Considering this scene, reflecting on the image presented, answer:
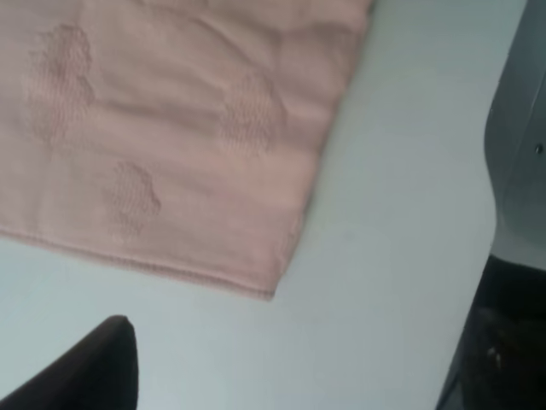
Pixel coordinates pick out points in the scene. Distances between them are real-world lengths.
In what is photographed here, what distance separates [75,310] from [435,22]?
0.709 ft

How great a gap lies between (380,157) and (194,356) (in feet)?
0.447

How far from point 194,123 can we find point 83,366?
15.5cm

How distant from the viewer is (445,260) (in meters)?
0.259

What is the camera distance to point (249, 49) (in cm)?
23.0

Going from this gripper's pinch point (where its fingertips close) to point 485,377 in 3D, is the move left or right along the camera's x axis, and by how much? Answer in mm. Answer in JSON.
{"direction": "right", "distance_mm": 40}

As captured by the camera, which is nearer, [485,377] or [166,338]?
[485,377]

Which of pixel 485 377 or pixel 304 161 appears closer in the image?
pixel 485 377

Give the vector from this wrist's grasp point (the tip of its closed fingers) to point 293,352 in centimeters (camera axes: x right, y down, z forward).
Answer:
(0.4, 4.3, 14.2)

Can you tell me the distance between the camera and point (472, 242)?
0.842 ft

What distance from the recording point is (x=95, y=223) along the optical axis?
0.246 m

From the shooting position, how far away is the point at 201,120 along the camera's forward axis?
23.5 centimetres

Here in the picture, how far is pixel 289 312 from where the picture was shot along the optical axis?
261 mm

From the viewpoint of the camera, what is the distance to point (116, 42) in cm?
22.6

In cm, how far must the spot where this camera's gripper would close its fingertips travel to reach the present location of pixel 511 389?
4.8

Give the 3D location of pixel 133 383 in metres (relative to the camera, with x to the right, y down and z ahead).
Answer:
(-0.033, 0.040, 0.120)

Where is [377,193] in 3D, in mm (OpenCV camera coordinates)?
(48, -7, 250)

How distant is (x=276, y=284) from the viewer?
10.05 inches

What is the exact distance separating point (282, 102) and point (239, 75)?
0.023 meters

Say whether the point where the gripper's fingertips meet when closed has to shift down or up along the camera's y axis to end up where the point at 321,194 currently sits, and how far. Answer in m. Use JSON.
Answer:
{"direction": "up", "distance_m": 0.037}

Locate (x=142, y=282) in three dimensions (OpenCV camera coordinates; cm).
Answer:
(-6.6, 3.6, 25.4)

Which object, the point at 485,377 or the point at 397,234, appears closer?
the point at 485,377

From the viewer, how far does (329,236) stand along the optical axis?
25.4 centimetres

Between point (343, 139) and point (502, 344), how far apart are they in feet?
0.503
